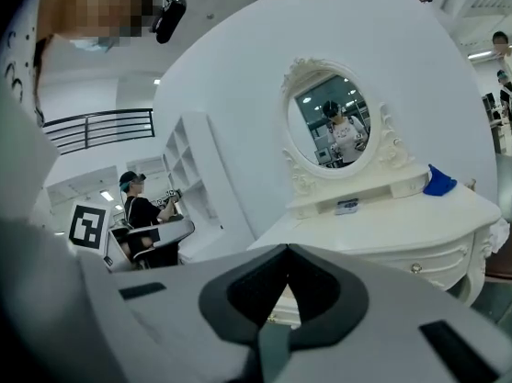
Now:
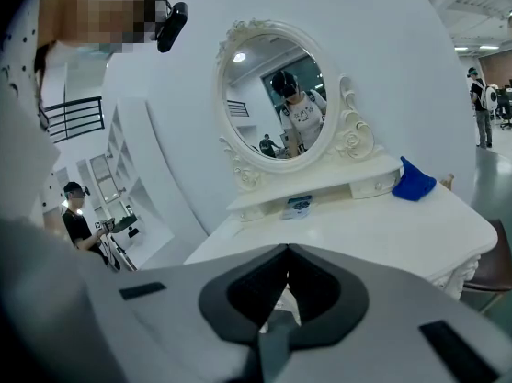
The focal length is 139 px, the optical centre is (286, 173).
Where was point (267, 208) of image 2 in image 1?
[321, 207]
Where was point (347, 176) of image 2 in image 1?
[387, 180]
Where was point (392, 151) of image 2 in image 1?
[422, 160]
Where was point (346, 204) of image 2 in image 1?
[388, 202]
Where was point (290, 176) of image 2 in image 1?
[340, 182]
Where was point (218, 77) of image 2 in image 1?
[283, 101]
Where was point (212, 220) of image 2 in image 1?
[262, 222]
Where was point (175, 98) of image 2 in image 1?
[239, 116]
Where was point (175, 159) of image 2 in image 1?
[234, 166]
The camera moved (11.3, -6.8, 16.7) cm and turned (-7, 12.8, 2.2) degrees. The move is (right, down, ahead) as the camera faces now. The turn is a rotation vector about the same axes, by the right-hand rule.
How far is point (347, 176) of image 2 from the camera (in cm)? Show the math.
Same point in image 1: (387, 180)
Lens distortion: too large to triangulate
Estimated depth ≈ 44.7 cm
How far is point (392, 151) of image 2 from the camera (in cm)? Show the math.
Same point in image 1: (422, 160)
Lens distortion: too large to triangulate
Estimated depth ≈ 46.5 cm
